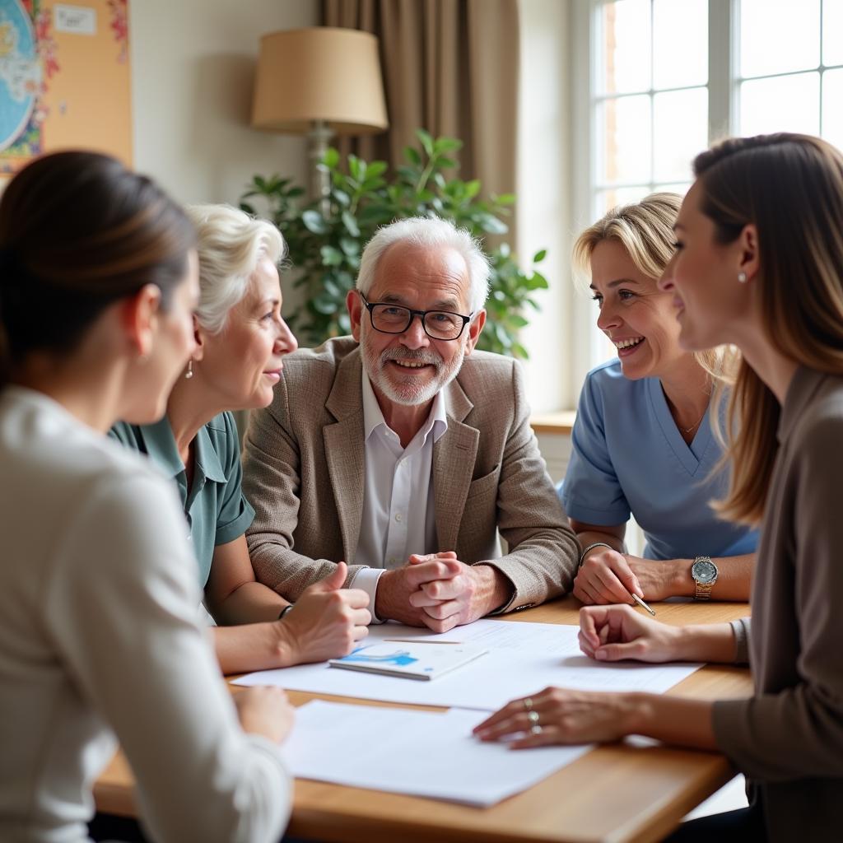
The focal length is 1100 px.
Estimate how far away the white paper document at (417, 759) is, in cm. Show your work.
Opposite edges: (296, 709), (582, 754)
Actual size ≈ 32.6 cm
Size in pixels = √((582 - 296)² + (754 - 709)²) = 290 px
Depth = focal length × actual size / size in pixels = 1100 × 32.6 / 290 = 123.7 cm
